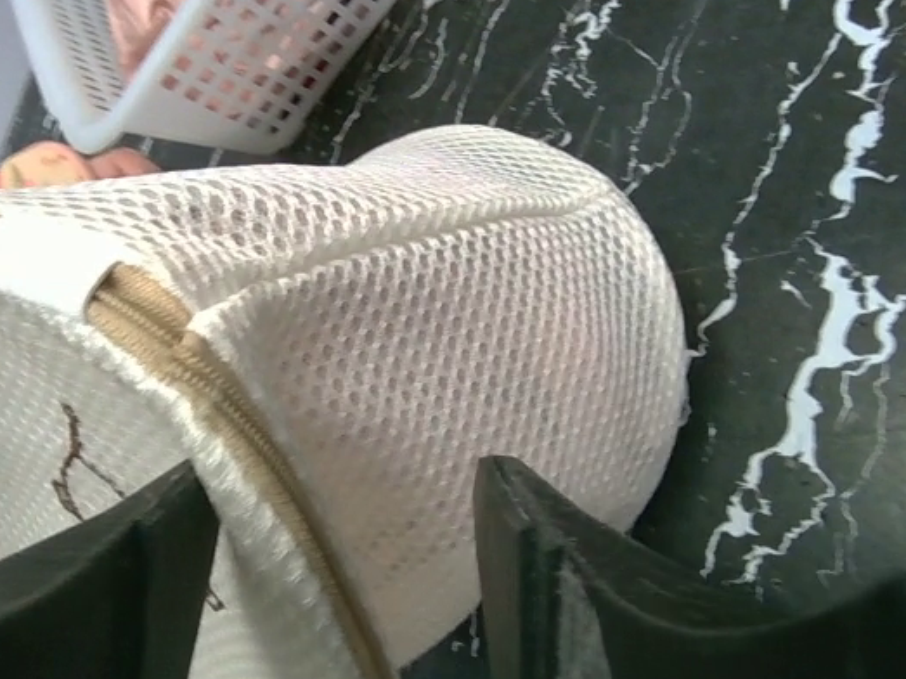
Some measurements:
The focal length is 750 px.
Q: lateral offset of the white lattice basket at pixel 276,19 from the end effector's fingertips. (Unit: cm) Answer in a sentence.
Measured left/right from the fingertips, the white lattice basket at pixel 276,19 sits 3.6 cm left.

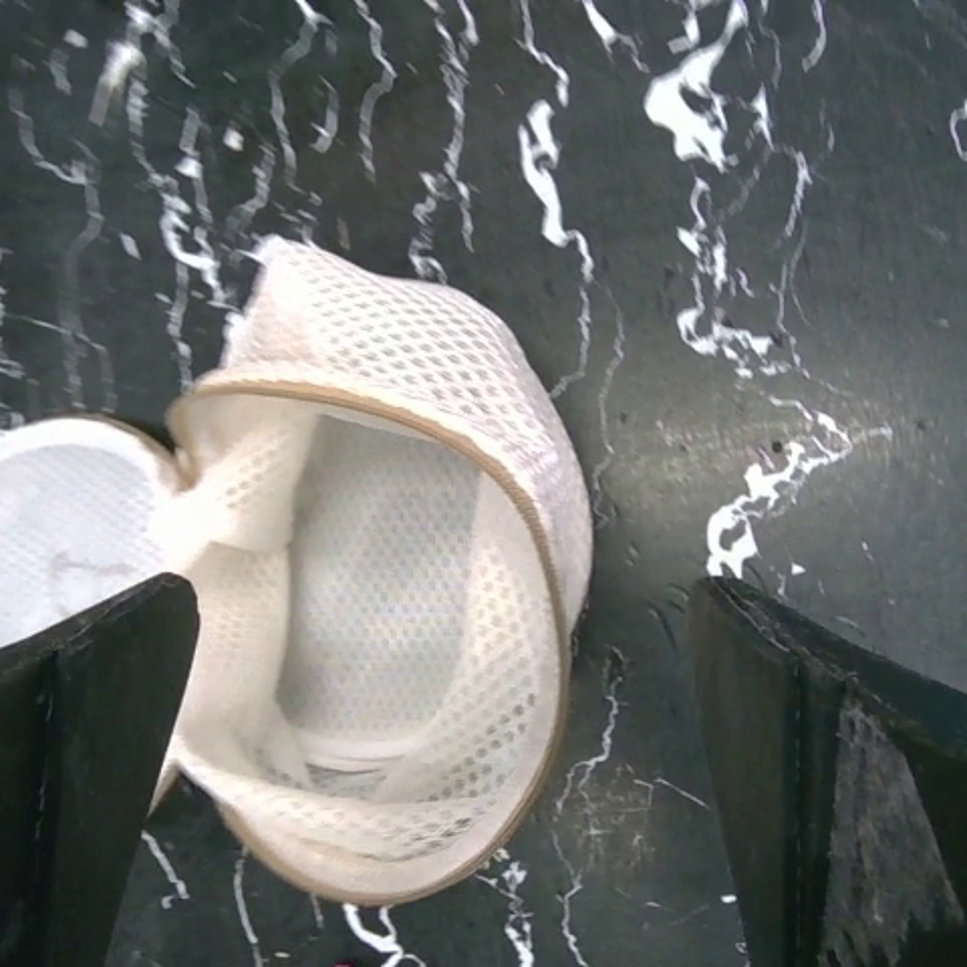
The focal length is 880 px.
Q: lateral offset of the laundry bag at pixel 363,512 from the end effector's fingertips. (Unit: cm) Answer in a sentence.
Measured left/right from the fingertips, the laundry bag at pixel 363,512 sits 3.4 cm left.

